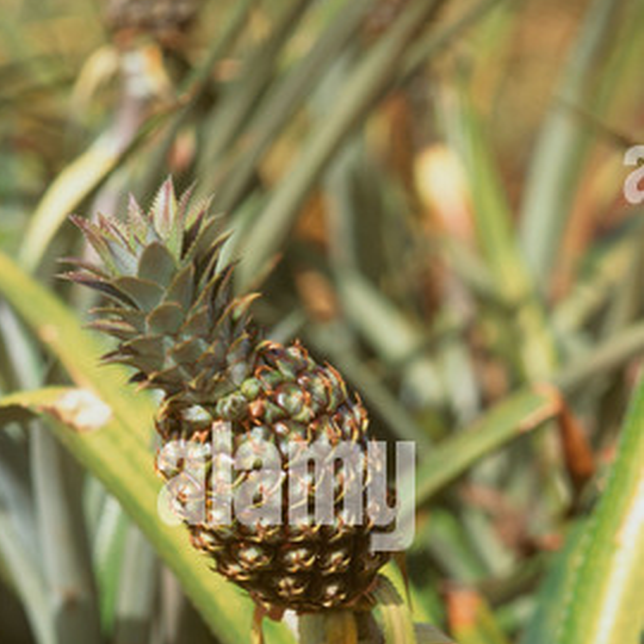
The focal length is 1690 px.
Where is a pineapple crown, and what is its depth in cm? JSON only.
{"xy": [170, 299], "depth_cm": 76.8}
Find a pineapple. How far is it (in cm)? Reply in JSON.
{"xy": [239, 413], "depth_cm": 77.2}
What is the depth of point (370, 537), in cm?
81.0
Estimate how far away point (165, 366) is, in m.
0.769
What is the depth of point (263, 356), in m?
0.796
